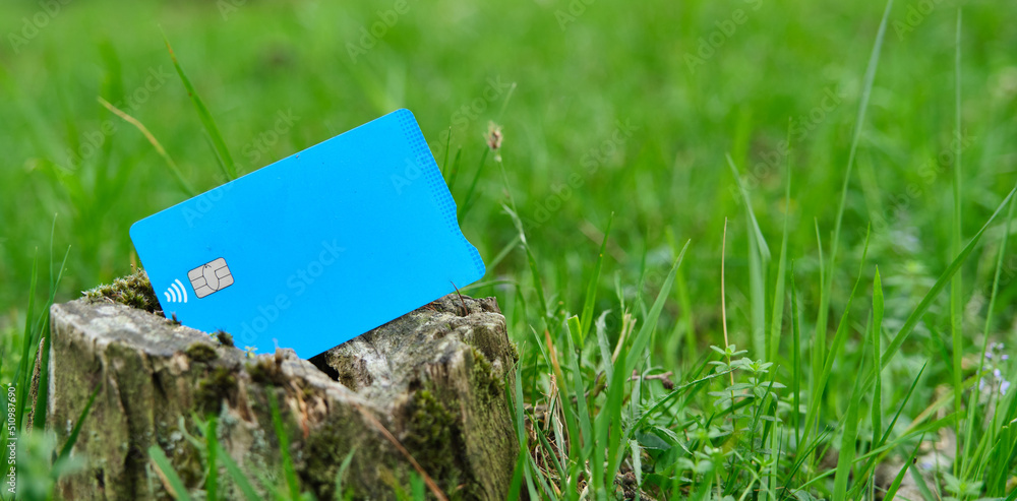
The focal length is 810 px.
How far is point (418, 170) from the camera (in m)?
0.226
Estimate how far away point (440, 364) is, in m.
0.192
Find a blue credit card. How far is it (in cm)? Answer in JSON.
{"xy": [313, 244], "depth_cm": 22.3}
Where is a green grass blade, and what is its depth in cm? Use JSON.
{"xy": [954, 252], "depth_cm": 24.0}
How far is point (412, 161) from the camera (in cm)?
22.6
